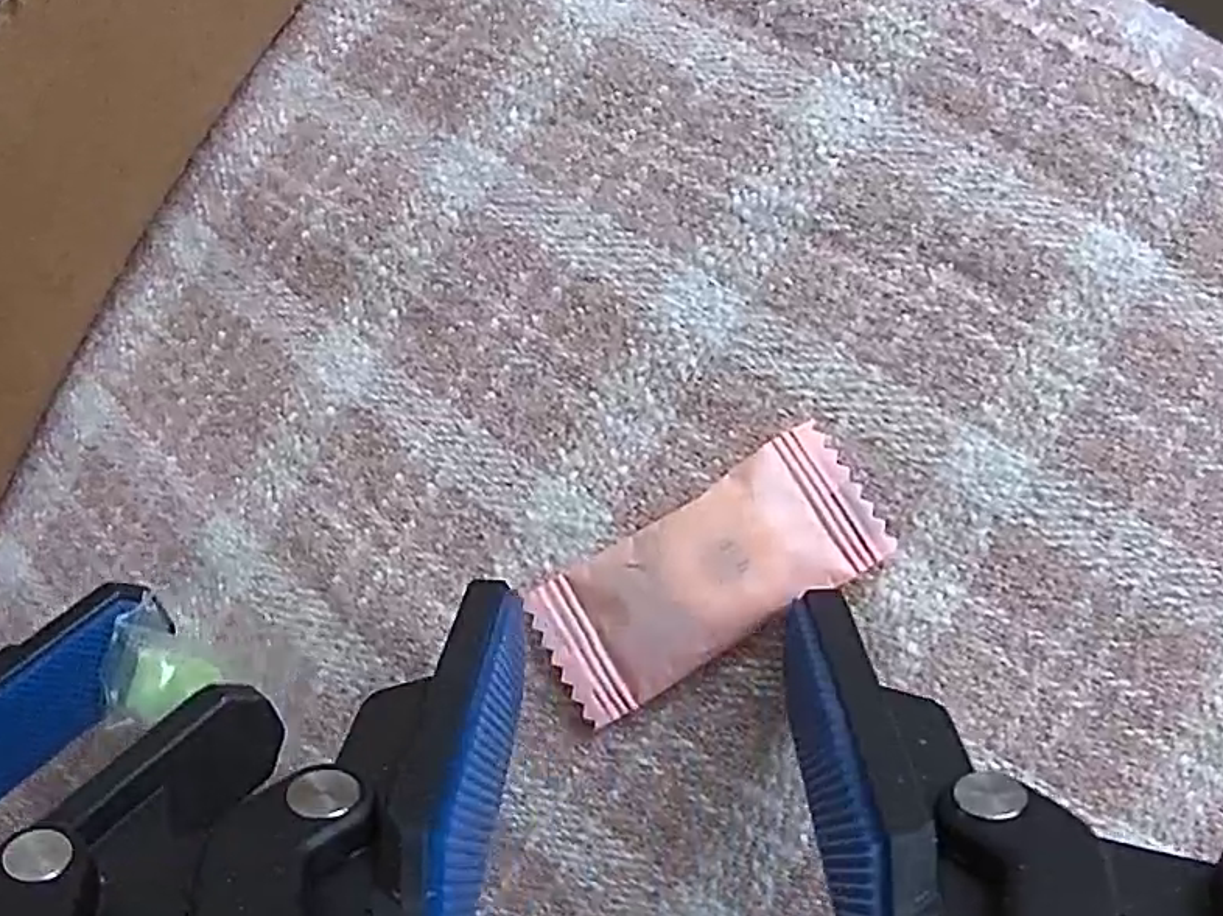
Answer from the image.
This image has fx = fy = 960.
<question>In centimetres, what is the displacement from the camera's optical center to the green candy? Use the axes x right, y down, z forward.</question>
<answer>(-7.5, 4.7, 13.2)</answer>
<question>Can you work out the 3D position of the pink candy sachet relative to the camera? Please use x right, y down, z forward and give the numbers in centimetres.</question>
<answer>(1.0, 2.8, 13.3)</answer>
